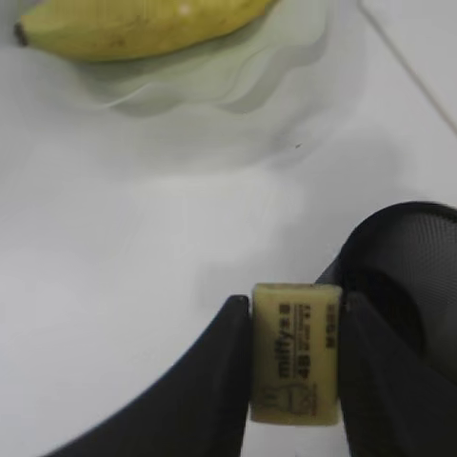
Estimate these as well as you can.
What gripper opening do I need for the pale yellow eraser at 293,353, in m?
0.020m.
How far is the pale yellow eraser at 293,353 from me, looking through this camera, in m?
0.111m.
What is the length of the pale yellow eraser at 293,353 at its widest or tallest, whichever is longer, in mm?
33mm.
